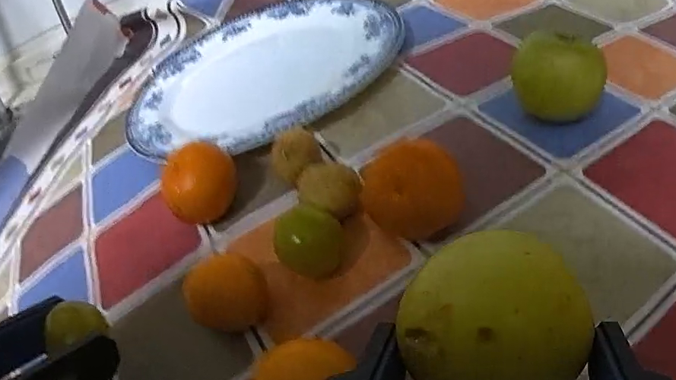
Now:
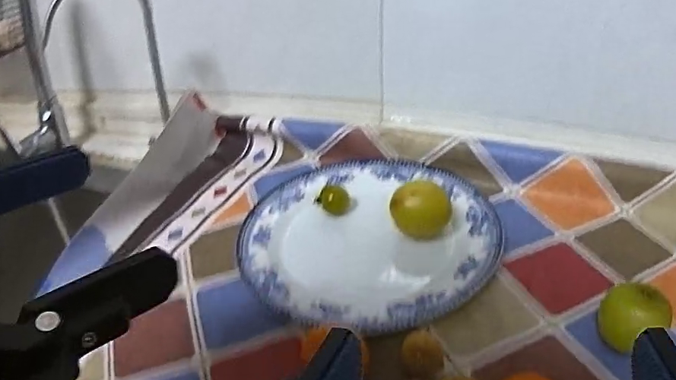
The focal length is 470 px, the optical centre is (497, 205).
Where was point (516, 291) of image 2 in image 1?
[419, 80]
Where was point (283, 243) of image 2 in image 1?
[174, 100]
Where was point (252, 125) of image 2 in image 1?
[152, 12]
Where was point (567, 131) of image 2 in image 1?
out of view
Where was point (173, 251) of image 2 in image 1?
[78, 147]
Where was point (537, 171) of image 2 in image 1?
out of view
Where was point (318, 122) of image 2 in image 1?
out of view
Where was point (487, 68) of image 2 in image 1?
out of view
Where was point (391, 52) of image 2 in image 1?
out of view
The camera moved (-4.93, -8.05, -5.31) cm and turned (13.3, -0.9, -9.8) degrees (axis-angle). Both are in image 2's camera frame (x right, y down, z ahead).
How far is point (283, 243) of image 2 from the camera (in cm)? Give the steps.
In image 1: (174, 100)
Lens distortion: too large to triangulate
Depth ≈ 35.4 cm
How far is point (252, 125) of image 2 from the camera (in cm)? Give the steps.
In image 1: (152, 12)
Lens distortion: too large to triangulate
Depth ≈ 45.5 cm
